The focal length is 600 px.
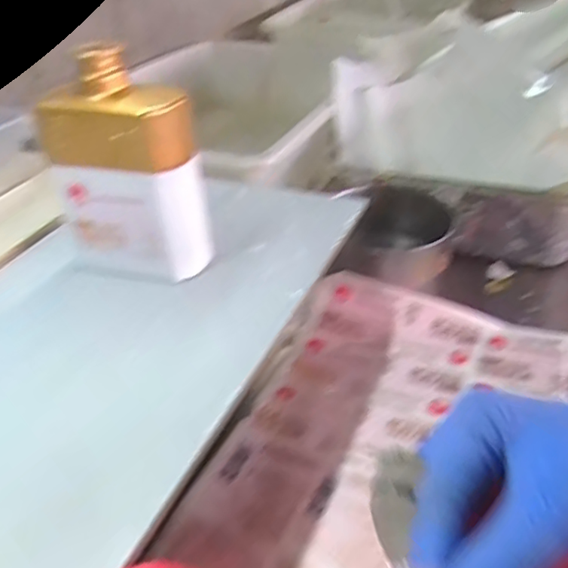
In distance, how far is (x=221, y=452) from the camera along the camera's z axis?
474mm

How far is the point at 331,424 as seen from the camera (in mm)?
488

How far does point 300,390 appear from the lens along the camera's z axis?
1.713ft

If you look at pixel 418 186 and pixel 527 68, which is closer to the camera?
pixel 418 186

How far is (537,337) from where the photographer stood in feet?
1.81

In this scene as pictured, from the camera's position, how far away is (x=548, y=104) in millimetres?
684

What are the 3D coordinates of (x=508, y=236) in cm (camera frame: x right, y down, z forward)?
(24.0, -5.1, 64.1)

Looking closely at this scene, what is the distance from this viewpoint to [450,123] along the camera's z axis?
31.33 inches

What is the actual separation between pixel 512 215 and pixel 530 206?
0.077ft

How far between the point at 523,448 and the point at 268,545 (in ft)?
0.84

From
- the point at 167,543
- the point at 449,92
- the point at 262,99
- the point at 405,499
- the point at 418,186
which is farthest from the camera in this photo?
the point at 262,99

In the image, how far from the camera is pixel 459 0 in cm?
130.3

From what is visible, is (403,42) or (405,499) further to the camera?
(403,42)

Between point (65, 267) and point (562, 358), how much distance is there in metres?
0.43

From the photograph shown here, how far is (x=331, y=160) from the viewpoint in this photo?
69.4cm

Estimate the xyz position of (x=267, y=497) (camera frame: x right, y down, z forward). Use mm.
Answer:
(-12, 156, 437)

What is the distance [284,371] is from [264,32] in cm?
88.9

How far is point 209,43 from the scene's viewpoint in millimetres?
1086

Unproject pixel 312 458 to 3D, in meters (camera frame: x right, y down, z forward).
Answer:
(0.022, 0.134, 0.462)

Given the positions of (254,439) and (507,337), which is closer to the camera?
(254,439)

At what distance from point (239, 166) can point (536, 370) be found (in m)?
0.35

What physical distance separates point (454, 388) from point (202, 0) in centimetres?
89.0

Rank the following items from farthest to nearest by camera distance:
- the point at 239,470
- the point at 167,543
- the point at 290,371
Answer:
the point at 290,371 → the point at 239,470 → the point at 167,543
